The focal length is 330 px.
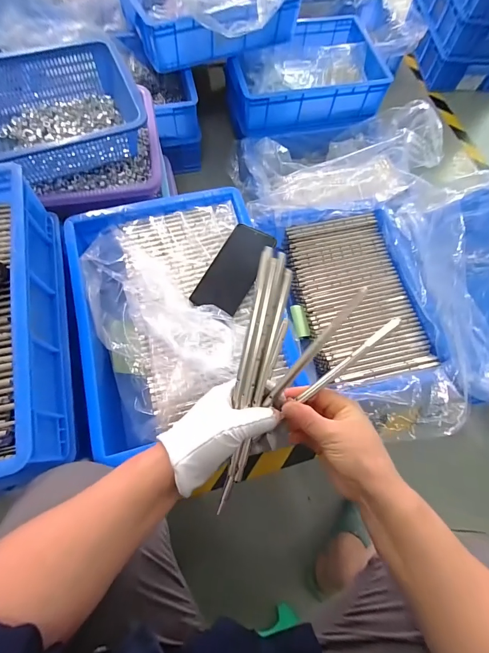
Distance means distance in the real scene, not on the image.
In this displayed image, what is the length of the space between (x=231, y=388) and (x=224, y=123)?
3.585ft

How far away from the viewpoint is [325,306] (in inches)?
26.74

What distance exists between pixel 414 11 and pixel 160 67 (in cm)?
106.0

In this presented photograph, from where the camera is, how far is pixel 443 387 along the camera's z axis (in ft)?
1.802

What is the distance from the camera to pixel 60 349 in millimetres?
469

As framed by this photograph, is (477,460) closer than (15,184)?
No

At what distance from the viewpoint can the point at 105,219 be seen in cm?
58.0

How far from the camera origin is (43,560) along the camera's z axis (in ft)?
0.762

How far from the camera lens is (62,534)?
0.792 feet

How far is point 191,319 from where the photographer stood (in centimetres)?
49.1

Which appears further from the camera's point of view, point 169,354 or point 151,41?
point 151,41

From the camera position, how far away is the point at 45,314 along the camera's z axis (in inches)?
18.33

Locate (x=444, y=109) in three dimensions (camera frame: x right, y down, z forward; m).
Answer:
(0.704, -0.762, 1.168)

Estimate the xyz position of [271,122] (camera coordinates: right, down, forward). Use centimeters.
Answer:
(7.4, -55.5, 90.5)

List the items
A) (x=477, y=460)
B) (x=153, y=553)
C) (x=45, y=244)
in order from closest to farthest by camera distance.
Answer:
(x=153, y=553) → (x=45, y=244) → (x=477, y=460)

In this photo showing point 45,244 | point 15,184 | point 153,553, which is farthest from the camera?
point 45,244

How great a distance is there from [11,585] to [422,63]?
1719mm

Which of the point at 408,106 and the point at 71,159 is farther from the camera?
the point at 408,106

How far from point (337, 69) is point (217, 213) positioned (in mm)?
730

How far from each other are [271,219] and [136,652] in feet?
2.181

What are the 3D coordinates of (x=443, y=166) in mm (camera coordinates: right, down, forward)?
(681, -548, 1140)

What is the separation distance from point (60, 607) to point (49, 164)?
63.5 cm

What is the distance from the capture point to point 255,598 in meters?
0.739
